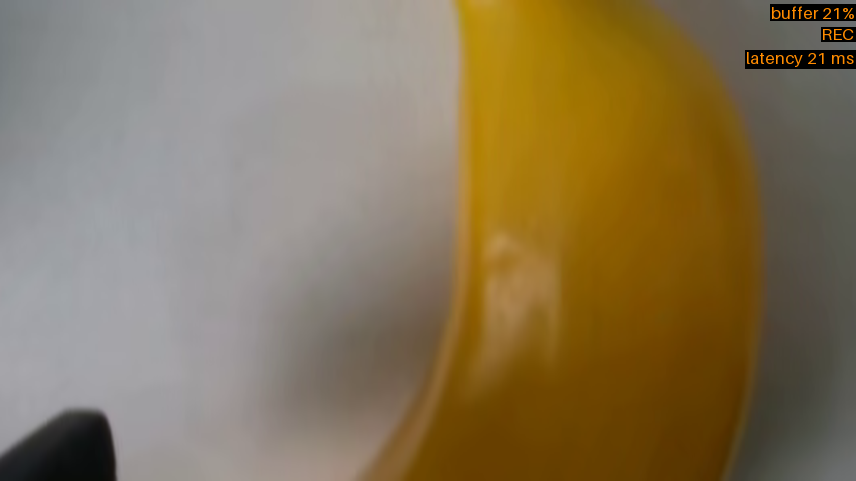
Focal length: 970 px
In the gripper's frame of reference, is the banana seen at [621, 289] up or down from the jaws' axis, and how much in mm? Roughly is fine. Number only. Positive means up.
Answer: 21
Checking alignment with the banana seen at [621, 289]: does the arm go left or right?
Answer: right
